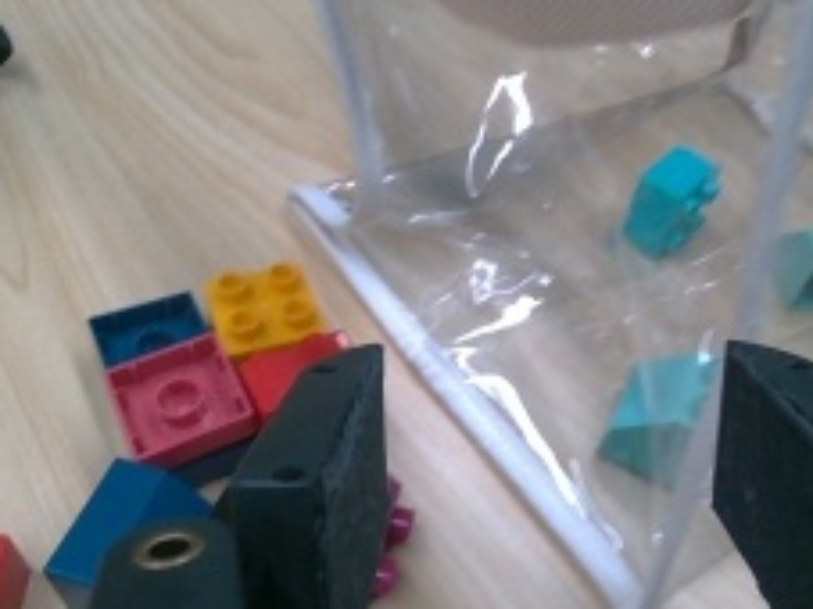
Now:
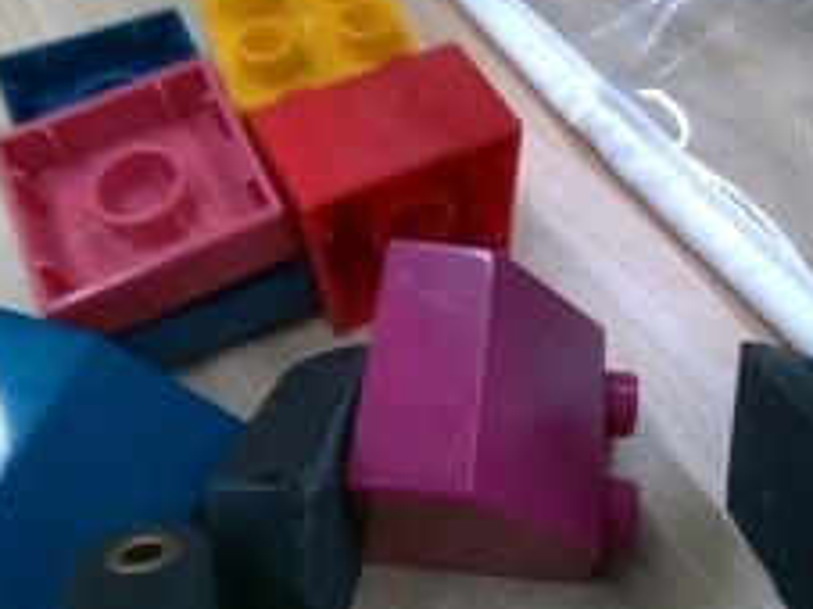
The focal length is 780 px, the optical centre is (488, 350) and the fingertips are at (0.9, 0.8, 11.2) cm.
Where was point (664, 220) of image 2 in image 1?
[454, 415]
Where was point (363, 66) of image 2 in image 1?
[295, 336]
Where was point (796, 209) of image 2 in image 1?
[526, 410]
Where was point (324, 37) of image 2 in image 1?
[274, 317]
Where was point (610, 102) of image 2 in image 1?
[430, 348]
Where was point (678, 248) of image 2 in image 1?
[460, 431]
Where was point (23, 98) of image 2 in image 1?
[104, 340]
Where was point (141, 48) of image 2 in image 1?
[167, 311]
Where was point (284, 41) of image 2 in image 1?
[253, 320]
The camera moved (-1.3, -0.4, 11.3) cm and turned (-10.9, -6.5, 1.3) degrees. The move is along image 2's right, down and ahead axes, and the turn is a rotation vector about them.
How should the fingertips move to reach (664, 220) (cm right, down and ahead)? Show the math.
In image 1: (454, 415)
Lens distortion: small
Without the rotation = (454, 415) rotated by (10.9, 6.5, -1.3) degrees = (543, 266)
Disparity in x = 543 - 664 = -121 px
Pixels from centre = 543 - 488 = 55 px
Depth = (focal length * move right - pixels from centre * move ahead) / disparity = (780 * (-1.3) - 55 * 11.3) / (-121) = (-1014 - 621.5) / (-121) = -1635.5 / (-121) = 13.5 cm
Right of the camera = (x - centre x) * depth / focal length = (664 - 488) * 13.5 / 780 = 3.0 cm
Down from the camera = (y - centre y) * depth / focal length = (220 - 350) * 13.5 / 780 = -2.2 cm
Offset = (right, down, depth) - fingertips = (3.0, -2.2, 13.5) - (0.9, 0.8, 11.2) = (2.1, -3.0, 2.3) cm
Would closing now pinch that exact spot? no
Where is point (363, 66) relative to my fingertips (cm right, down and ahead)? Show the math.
In image 1: (295, 336)
Lens distortion: small
Without the rotation = (295, 336) rotated by (10.9, 6.5, -1.3) degrees = (382, 190)
Disparity in y = 190 - 66 = 124 px
Pixels from centre = 190 - 350 = -160 px
Depth = (focal length * move down - pixels from centre * move ahead) / disparity = (780 * (-0.4) - (-160) * 11.3) / 124 = (-312 - (-1808)) / 124 = 1496 / 124 = 12.1 cm
Right of the camera = (x - centre x) * depth / focal length = (363 - 488) * 12.1 / 780 = -1.9 cm
Down from the camera = (y - centre y) * depth / focal length = (66 - 350) * 12.1 / 780 = -4.4 cm
Offset = (right, down, depth) - fingertips = (-1.9, -4.4, 12.1) - (0.9, 0.8, 11.2) = (-2.8, -5.2, 0.9) cm
Would closing now pinch that exact spot? no
